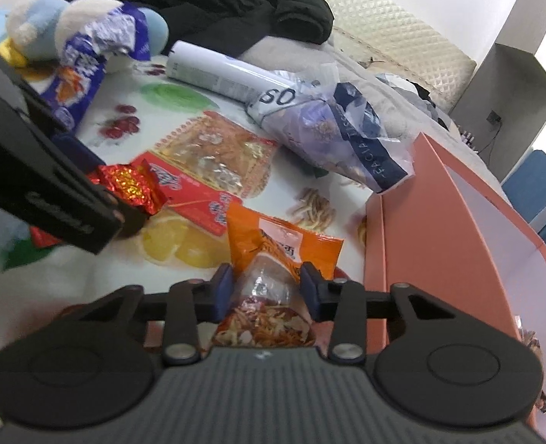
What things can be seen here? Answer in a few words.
Black gripper, wrapped items, pinkish box, printed cloth
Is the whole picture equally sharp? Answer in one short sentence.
No, some parts, such as the black gripper on the left, look blurrier than others.
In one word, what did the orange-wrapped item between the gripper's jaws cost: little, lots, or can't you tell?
Unknown
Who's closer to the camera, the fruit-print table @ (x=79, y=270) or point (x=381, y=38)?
the fruit-print table @ (x=79, y=270)
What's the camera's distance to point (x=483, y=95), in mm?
about 1388 mm
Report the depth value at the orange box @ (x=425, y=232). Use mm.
about 185 mm
